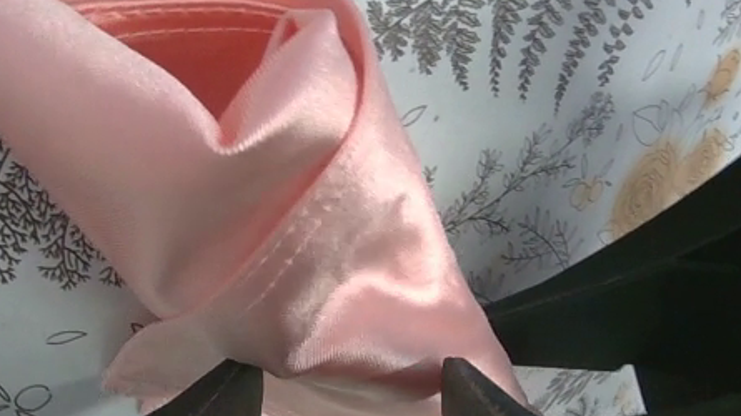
Is 8.7 centimetres more than the distance from the fingertips to the shiny cloth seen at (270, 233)? Write 1 for yes and 0 for no. 1
